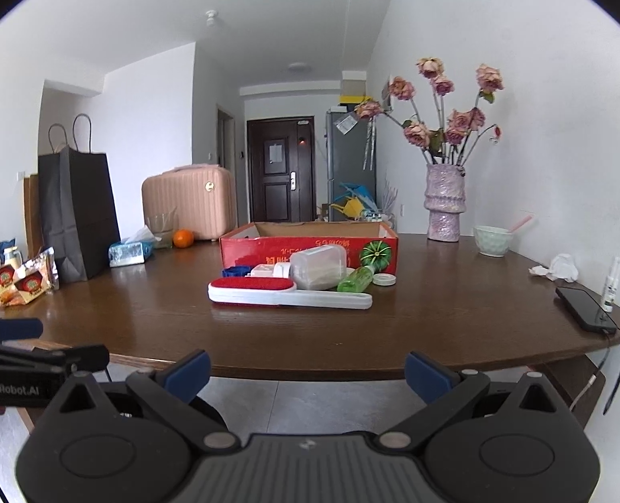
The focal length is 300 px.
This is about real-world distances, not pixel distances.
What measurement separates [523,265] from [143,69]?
12.933 ft

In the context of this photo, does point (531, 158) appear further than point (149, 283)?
Yes

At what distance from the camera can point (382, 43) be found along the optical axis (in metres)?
2.37

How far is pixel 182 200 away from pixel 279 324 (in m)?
0.69

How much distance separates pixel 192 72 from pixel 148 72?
625 millimetres

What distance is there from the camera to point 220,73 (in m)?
3.51

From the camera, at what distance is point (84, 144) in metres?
2.85

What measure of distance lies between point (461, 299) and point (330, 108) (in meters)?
3.33

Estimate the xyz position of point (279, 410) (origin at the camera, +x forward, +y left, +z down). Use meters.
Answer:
(1.093, 0.127, 0.645)

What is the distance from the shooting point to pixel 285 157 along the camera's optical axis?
5033 millimetres

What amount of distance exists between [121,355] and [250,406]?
0.99 m

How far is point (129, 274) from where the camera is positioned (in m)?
0.59

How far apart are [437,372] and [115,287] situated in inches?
23.29

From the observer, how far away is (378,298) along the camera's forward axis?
423mm

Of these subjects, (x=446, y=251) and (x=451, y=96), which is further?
(x=451, y=96)

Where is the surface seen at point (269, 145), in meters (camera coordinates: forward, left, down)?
(5.000, 0.708, -1.886)

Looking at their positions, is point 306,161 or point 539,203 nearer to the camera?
point 539,203

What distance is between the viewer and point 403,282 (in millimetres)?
491

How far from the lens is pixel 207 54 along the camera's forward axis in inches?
117.20

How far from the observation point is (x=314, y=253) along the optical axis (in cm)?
43.8

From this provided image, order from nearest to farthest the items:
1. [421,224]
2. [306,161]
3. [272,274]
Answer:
[272,274] < [421,224] < [306,161]

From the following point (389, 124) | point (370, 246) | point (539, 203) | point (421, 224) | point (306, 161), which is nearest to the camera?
point (370, 246)

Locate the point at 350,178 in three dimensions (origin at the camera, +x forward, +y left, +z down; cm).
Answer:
(340.2, -46.7, -85.5)
